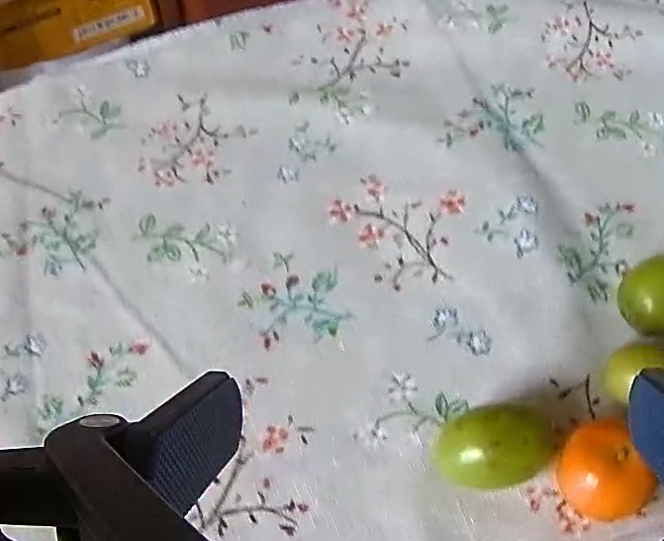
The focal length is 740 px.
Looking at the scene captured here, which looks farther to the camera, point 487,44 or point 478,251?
point 487,44

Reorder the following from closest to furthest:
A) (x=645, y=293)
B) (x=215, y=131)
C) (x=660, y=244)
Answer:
(x=645, y=293) → (x=660, y=244) → (x=215, y=131)

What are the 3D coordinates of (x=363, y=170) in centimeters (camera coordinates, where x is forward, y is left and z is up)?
(31.5, -1.3, 4.2)

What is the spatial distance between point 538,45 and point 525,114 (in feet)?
0.164

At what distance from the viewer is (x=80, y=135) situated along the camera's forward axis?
340mm

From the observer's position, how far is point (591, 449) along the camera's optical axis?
20.9 centimetres

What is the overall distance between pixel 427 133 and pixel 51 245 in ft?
0.564

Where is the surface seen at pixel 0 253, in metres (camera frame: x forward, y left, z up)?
(0.299, 0.144, 0.005)

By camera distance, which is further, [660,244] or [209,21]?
[209,21]

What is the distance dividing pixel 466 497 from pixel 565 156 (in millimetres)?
162

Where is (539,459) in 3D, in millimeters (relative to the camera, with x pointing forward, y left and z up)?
(215, -62, -59)

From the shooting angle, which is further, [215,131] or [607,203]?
[215,131]

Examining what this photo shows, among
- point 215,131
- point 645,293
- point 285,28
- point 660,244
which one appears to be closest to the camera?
point 645,293

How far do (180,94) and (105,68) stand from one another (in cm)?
4.7

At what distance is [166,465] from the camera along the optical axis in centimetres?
11.3

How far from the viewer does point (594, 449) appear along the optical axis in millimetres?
208

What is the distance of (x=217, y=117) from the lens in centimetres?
34.1

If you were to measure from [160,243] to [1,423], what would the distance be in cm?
9.9

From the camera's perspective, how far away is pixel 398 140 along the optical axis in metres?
0.322

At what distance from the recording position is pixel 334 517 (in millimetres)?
227

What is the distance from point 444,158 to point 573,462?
15.0 centimetres

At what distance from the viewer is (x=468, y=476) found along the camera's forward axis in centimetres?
21.8

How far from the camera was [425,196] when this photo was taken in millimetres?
302
